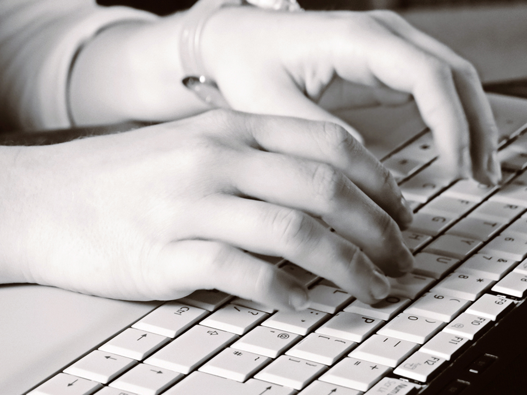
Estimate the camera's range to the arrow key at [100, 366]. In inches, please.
Roughly 9.7in.

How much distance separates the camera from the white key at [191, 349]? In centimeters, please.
25.0cm from the camera.

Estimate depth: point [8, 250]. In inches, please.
11.3in from the camera.

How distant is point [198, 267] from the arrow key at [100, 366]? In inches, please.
Estimated: 1.5in.

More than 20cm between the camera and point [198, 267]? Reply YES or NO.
YES

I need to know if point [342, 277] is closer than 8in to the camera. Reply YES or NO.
NO

